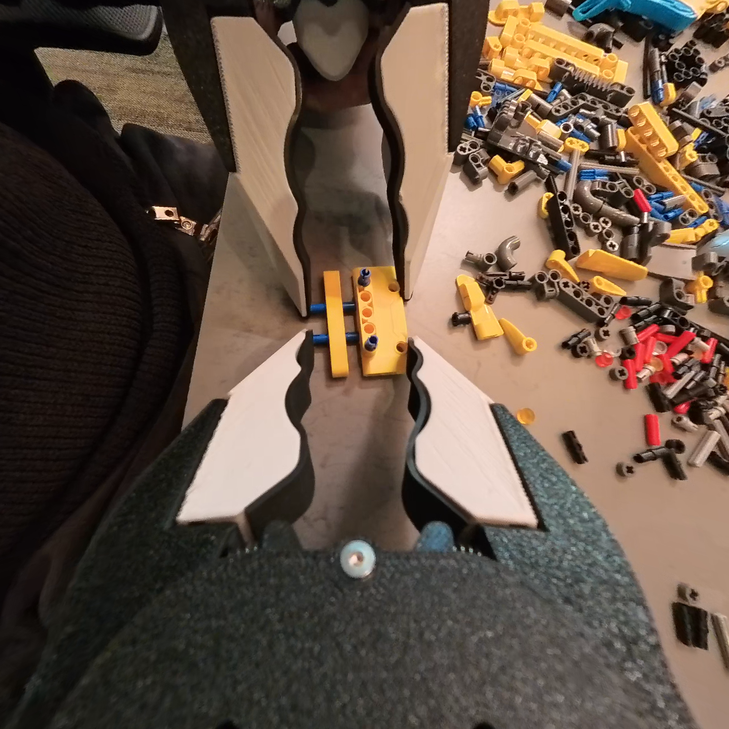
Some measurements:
Q1. Tell me if the beam seen at (335, 327) is nearer to the camera than 7 cm.
A1. Nope.

Q2. Checking: how far is point (163, 254) from my camera right now (cm)?
A2. 23.1 cm.

Q3. What's the depth to the panel seen at (384, 327) (cm)?
A3. 15.2 cm.

